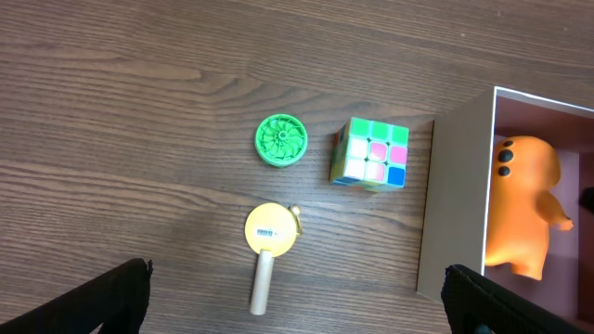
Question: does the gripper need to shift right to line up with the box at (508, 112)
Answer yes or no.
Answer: yes

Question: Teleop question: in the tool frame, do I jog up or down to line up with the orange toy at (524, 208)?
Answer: In the end effector's frame, the vertical direction toward the orange toy at (524, 208) is down.

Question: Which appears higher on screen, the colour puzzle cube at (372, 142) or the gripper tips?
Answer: In the camera image, the colour puzzle cube at (372, 142) appears higher than the gripper tips.

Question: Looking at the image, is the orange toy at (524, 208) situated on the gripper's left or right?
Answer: Should be right.

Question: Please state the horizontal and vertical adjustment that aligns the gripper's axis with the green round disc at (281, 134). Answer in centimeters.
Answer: To line the gripper up with the green round disc at (281, 134) in its own frame, it should move 1.6 centimeters left and 2.8 centimeters down.

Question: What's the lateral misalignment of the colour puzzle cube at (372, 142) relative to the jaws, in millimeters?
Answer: Something like 67 millimeters right.

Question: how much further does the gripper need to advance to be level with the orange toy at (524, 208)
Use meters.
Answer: About 0.158 meters, forward only.

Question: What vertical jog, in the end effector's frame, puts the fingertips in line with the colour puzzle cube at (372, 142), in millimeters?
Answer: The up/down offset of the colour puzzle cube at (372, 142) from the tool axis, in the end effector's frame, is 26 millimeters down.

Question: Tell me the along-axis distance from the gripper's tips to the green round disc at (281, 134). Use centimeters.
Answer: Around 20.9 centimeters forward.

